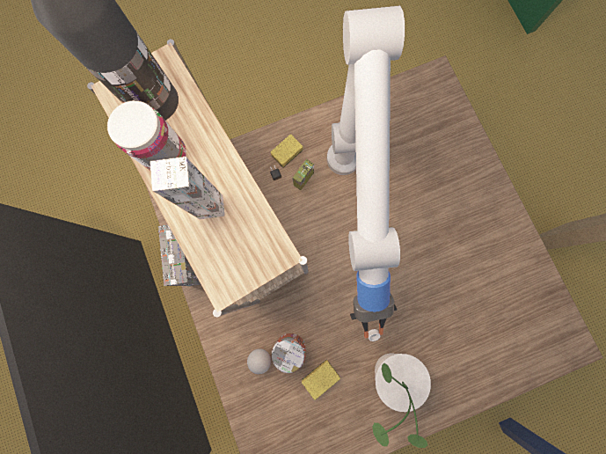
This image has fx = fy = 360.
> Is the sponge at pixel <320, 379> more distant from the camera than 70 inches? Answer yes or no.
no
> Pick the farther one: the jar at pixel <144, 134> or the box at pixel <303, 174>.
the box
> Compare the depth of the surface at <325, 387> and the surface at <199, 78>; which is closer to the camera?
the surface at <325, 387>
